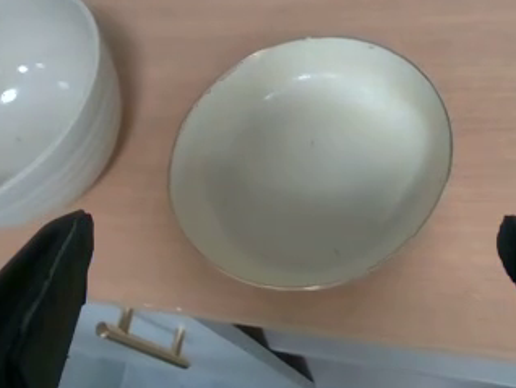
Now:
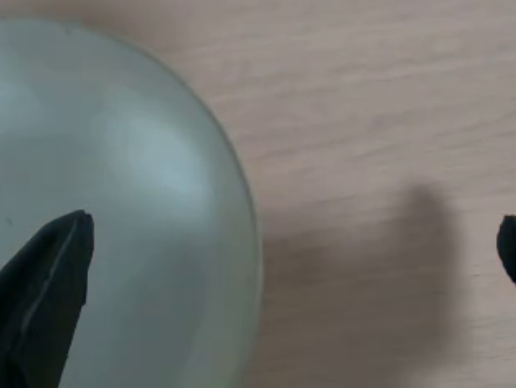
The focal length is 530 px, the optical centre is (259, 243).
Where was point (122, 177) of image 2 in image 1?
[377, 131]
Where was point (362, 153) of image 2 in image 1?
out of view
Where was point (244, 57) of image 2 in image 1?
[462, 76]
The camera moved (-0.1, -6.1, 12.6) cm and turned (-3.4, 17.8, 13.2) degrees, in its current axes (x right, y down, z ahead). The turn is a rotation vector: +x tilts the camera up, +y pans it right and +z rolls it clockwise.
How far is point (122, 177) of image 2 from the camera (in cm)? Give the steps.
Same point in image 1: (377, 131)
Lens distortion: small
With the camera's turn undone = (377, 131) rotated by (3.4, -17.8, -13.2) degrees = (180, 94)
Shift in y = 94 - 177 = -83 px
Pixels from centre = 94 - 243 = -149 px
Depth = (focal length · move down - pixels from centre · move ahead) / shift = (530 · (-6.1) - (-149) · 12.6) / (-83) = (-3233 - (-1877.4)) / (-83) = -1355.6 / (-83) = 16.3 cm
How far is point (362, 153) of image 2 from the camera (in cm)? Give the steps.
Same point in image 1: out of view, so can't triangulate
Depth by eye ≈ 16.5 cm
